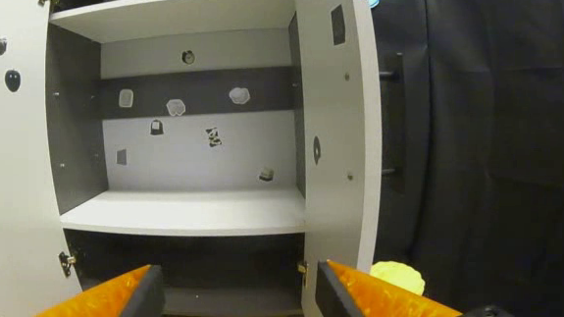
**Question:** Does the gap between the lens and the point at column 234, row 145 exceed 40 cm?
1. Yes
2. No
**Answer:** 1

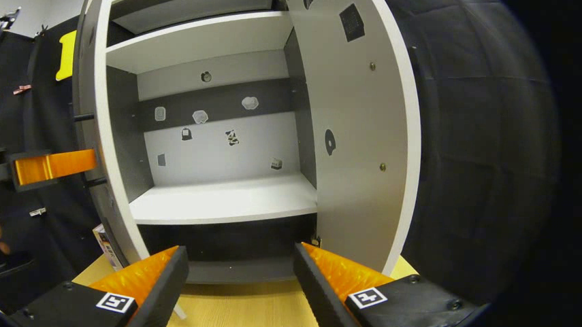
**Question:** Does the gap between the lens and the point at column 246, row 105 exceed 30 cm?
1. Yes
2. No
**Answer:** 1

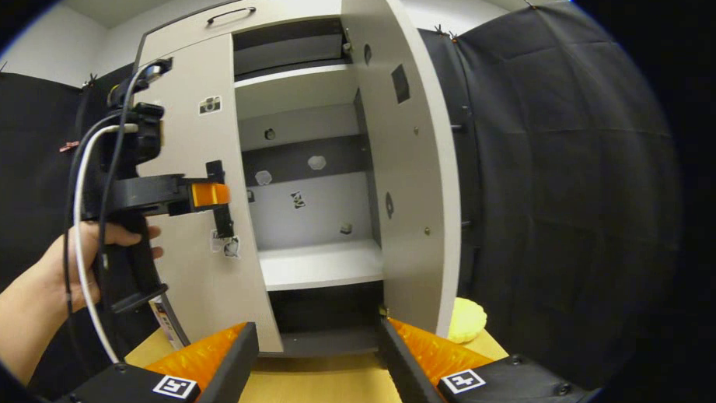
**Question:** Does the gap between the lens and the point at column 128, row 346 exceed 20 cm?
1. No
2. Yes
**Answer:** 2

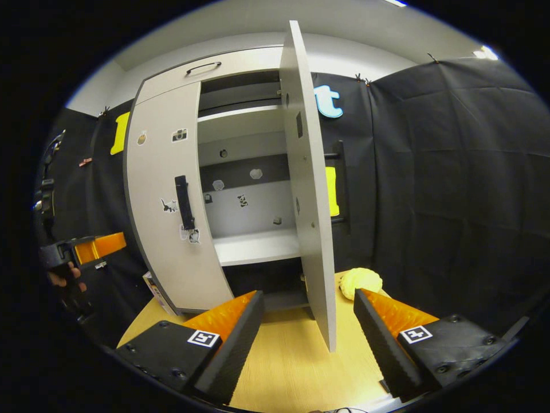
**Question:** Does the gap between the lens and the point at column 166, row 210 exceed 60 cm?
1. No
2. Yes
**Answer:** 1

